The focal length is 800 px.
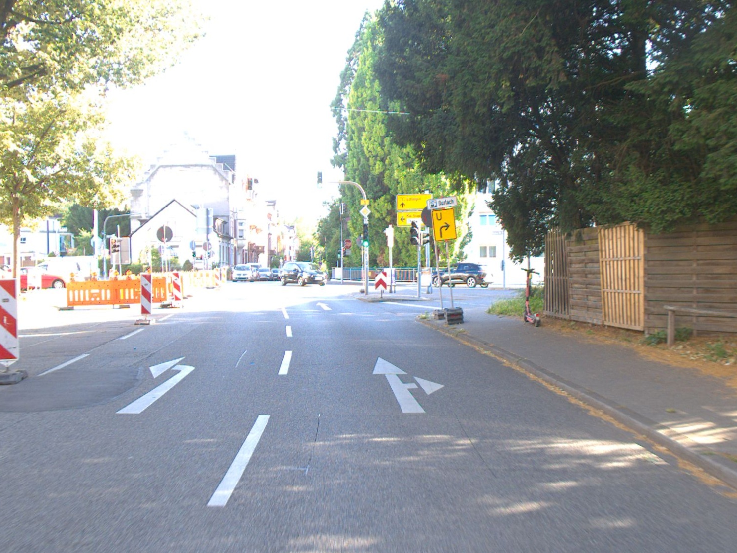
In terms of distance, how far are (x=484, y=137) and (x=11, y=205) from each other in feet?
73.2

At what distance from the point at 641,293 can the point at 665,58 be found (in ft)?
14.0

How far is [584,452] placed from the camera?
6.22m

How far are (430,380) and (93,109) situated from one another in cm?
2376

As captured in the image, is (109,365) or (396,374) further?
(109,365)

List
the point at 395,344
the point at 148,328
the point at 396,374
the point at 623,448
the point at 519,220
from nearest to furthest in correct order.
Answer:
the point at 623,448
the point at 396,374
the point at 395,344
the point at 148,328
the point at 519,220

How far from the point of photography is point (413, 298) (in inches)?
1174

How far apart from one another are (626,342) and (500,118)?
16.6 ft

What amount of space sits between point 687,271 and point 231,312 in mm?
12832

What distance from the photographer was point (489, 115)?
13947 mm

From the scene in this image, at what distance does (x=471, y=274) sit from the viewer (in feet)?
174

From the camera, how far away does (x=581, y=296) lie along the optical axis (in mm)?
16366

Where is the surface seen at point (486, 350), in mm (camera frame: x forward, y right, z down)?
(13071, 1922, 1146)

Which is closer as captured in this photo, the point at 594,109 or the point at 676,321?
the point at 676,321

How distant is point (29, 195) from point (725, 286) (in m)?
26.0

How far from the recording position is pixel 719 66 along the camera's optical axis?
34.8 ft

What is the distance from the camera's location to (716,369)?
9388 millimetres

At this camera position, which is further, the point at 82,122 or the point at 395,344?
the point at 82,122

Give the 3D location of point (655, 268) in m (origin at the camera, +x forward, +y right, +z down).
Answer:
(13.16, 4.72, -0.12)

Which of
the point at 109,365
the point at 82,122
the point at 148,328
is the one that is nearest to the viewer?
the point at 109,365

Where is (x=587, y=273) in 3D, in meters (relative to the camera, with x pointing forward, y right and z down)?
(15.94, 4.37, -0.06)

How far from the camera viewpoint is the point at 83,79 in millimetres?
25085

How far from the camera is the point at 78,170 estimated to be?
3222 centimetres
